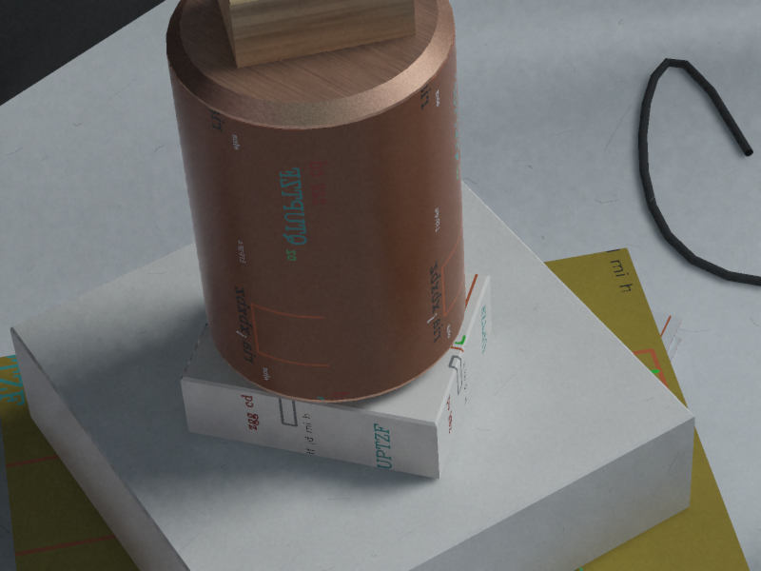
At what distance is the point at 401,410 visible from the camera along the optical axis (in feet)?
2.144

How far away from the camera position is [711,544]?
2.293ft

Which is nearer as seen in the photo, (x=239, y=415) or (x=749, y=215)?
(x=239, y=415)

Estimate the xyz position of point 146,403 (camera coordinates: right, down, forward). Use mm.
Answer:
(-69, 35, 693)

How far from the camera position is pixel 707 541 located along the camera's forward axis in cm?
70.0

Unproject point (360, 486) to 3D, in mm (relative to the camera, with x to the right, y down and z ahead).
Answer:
(-6, 57, 666)

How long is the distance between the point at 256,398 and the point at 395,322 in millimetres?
53

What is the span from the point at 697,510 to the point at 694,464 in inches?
0.70

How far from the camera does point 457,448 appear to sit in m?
0.674

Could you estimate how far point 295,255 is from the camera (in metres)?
0.611

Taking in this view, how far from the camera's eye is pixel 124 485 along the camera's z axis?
26.48 inches

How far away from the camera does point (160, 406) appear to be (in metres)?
0.691

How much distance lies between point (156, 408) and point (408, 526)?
0.286 ft

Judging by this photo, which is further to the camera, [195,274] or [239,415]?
[195,274]

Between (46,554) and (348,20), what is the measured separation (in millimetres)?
213

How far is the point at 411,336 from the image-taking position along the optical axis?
2.110ft

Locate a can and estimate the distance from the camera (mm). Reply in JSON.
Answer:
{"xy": [324, 204], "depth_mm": 598}

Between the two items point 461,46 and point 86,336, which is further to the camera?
point 461,46
